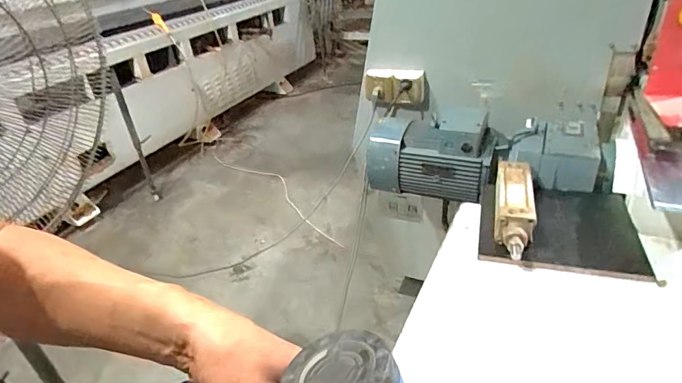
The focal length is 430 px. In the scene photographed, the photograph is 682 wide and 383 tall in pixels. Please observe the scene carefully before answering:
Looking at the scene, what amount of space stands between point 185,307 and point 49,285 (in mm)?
119

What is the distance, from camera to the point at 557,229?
2.708 ft

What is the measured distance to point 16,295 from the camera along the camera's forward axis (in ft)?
1.138

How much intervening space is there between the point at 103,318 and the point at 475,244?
69.2 centimetres

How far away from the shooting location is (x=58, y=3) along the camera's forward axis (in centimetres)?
93.9

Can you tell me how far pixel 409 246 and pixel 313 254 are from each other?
21.98 inches

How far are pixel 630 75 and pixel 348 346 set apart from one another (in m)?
1.147

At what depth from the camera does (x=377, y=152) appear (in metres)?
1.136

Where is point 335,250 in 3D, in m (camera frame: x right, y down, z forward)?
(-0.027, 0.321, 2.304)

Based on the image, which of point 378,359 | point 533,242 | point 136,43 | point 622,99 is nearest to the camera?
point 378,359

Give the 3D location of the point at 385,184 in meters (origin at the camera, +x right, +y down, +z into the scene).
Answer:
(0.123, -0.018, 1.160)

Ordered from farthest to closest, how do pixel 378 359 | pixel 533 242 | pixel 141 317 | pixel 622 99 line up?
pixel 622 99
pixel 533 242
pixel 141 317
pixel 378 359

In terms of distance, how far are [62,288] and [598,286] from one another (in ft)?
2.509

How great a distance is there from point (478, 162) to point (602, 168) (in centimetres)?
26.0

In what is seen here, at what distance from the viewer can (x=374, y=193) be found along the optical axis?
1.615 metres

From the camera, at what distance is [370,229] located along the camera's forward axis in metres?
2.502

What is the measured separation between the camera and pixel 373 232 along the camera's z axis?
2.505 m

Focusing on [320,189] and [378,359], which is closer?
[378,359]

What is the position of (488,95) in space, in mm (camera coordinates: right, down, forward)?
(423, -275, 1226)

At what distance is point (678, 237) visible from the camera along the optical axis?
80.8 centimetres

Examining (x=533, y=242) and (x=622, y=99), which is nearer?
(x=533, y=242)

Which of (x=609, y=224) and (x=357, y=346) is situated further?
(x=609, y=224)

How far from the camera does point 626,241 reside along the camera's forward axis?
75.6 cm
